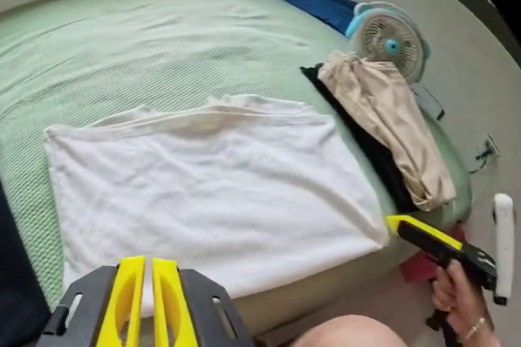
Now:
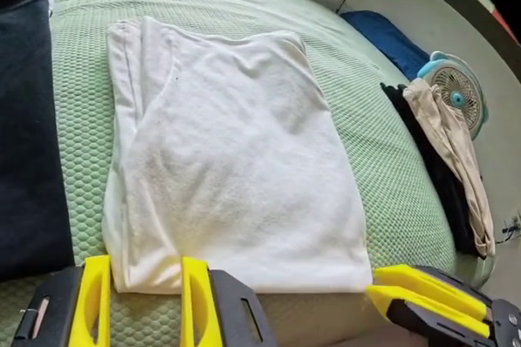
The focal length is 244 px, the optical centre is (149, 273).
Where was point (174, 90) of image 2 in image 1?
[93, 187]
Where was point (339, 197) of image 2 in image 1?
[233, 228]
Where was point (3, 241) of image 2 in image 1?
[17, 325]
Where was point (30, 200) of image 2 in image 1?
[25, 299]
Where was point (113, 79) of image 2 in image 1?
[52, 191]
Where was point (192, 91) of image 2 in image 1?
[107, 181]
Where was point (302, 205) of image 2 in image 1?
[197, 248]
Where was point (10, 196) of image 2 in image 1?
[13, 299]
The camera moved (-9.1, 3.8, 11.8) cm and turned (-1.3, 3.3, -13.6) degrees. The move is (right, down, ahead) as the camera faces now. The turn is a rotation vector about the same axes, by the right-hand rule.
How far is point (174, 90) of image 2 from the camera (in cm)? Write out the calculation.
Same point in image 1: (93, 187)
Lens distortion: too large to triangulate
Estimated depth: about 20.5 cm
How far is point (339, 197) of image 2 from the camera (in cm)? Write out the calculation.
Same point in image 1: (233, 228)
Lens distortion: too large to triangulate
Estimated depth: about 20.2 cm
